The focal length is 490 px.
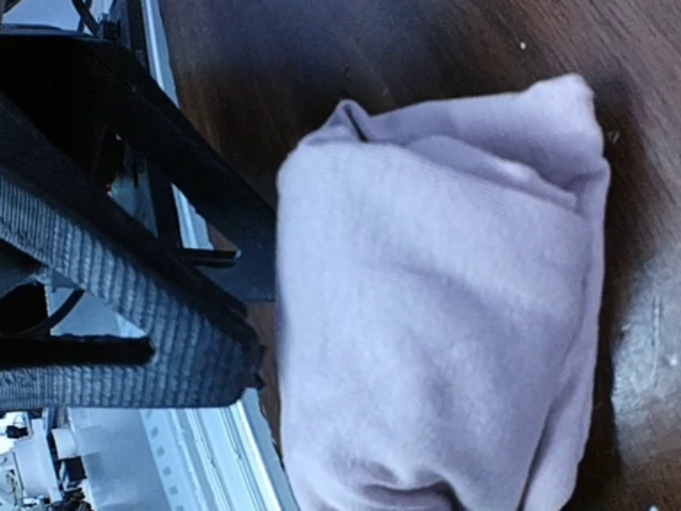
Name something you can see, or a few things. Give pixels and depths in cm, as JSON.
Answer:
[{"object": "roll", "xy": [437, 327], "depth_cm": 6.5}]

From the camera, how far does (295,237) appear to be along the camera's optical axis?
0.243 feet

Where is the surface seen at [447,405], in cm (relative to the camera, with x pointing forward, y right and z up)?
(6.5, 1.5, -2.1)

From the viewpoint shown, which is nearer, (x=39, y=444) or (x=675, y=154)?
(x=675, y=154)

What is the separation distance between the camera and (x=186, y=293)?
0.228ft

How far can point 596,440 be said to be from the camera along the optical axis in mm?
72

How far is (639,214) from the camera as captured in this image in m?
0.07

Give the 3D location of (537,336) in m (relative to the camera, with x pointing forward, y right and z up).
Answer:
(0.064, 0.027, -0.011)

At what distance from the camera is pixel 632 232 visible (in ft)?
0.22

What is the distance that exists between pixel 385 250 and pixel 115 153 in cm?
9.1

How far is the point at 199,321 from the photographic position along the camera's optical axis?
7.1 centimetres

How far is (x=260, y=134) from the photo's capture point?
0.15 meters

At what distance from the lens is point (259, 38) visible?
5.88 inches

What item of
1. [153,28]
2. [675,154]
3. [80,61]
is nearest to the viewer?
[675,154]

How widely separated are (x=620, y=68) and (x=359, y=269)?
0.171 feet

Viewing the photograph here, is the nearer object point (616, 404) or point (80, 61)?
point (616, 404)

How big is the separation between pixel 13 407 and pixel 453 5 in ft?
0.37

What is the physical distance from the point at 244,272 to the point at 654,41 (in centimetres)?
10.2
